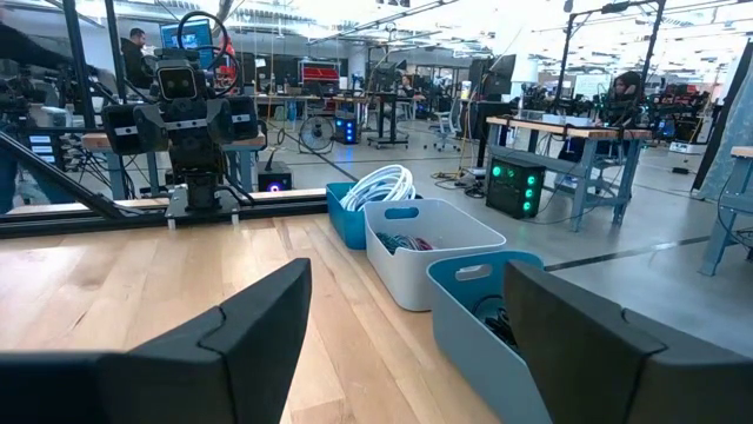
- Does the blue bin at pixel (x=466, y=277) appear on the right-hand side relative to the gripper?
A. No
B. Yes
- B.
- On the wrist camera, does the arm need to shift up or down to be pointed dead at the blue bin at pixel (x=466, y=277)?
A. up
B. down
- B.
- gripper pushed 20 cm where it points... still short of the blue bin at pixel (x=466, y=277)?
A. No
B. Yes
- B.
